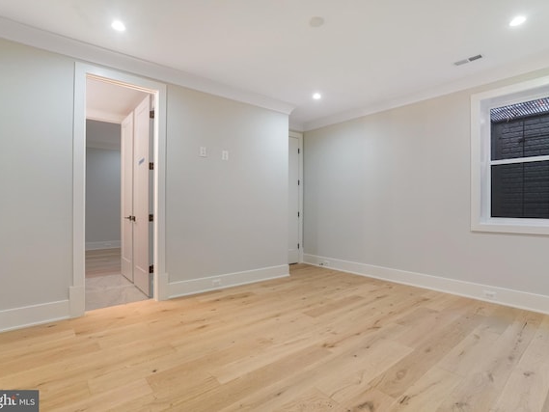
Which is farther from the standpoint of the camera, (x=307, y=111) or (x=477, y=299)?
(x=307, y=111)

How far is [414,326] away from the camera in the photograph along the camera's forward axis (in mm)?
2530

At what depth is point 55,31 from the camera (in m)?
2.53

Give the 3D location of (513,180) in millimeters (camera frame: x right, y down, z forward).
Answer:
(2731, -286, 3185)

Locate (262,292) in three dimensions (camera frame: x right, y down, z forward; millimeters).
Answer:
(-139, 1084, 3563)

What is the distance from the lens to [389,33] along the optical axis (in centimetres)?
247

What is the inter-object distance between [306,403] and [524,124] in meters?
3.66

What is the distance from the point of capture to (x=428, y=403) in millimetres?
1538

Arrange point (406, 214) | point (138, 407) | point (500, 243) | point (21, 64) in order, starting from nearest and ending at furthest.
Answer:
point (138, 407) → point (21, 64) → point (500, 243) → point (406, 214)

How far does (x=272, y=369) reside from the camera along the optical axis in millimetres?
1882

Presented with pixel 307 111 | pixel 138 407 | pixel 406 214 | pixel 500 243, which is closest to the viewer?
pixel 138 407

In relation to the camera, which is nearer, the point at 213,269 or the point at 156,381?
the point at 156,381

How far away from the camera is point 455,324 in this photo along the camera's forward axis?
8.43 feet

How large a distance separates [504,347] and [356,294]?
1510 millimetres

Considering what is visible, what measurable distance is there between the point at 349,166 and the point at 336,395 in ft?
11.8

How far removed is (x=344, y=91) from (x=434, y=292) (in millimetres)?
2836

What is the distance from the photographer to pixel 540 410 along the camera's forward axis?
149cm

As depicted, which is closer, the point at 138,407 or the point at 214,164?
the point at 138,407

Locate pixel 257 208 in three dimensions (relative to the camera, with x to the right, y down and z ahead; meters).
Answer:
(-0.24, 0.04, 4.10)

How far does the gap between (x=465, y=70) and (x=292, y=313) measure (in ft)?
10.7

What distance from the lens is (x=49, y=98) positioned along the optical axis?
8.63 feet

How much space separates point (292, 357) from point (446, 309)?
1.91 meters

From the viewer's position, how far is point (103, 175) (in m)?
7.59
